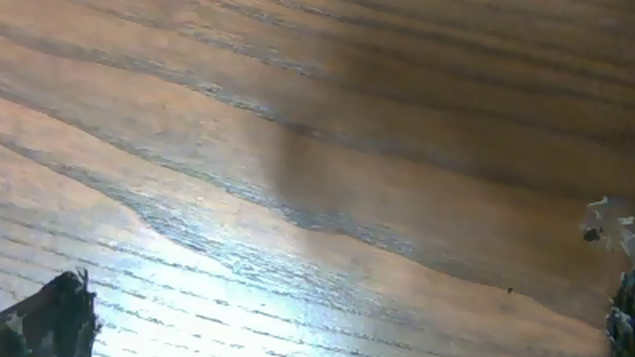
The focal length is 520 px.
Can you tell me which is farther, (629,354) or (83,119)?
(83,119)

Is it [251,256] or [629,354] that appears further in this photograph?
[251,256]

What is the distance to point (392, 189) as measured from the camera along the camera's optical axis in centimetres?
15.5

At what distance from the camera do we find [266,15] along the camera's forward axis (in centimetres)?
15.4

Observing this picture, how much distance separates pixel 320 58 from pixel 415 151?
39mm

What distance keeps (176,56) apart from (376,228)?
8.0cm

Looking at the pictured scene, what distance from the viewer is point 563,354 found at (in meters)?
0.152

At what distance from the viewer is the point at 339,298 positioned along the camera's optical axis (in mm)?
160

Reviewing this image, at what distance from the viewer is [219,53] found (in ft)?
0.515

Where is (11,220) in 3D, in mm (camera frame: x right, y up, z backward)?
(-96, -13, -170)

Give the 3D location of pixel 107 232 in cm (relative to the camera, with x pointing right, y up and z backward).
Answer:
(-6.5, -1.7, -16.6)

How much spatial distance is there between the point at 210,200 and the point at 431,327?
7.6 centimetres

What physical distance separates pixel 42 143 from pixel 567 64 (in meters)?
0.162

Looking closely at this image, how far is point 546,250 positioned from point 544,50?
58 millimetres

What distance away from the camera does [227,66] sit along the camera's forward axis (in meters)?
0.157

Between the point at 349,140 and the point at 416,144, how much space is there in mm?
20

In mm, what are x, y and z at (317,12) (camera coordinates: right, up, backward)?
(0, 50, -152)

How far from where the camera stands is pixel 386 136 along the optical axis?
0.153 m

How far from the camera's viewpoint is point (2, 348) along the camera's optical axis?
0.075m

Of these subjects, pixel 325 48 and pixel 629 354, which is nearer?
pixel 629 354

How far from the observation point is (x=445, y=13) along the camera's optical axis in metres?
0.148
